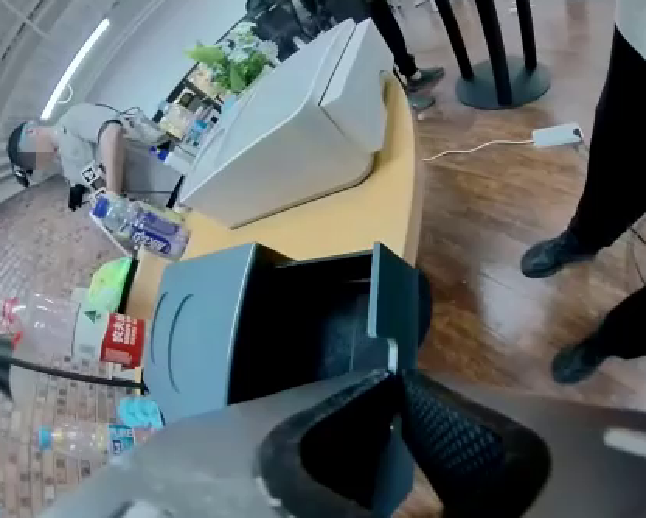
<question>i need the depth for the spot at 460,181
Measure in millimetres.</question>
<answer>933</answer>
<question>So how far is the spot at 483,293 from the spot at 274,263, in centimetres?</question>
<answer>85.1</answer>
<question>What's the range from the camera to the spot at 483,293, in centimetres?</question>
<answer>72.7</answer>
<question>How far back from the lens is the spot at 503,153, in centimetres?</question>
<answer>81.4</answer>
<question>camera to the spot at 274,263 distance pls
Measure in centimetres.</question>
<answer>15.7</answer>
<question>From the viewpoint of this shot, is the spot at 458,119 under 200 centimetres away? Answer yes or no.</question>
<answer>yes</answer>
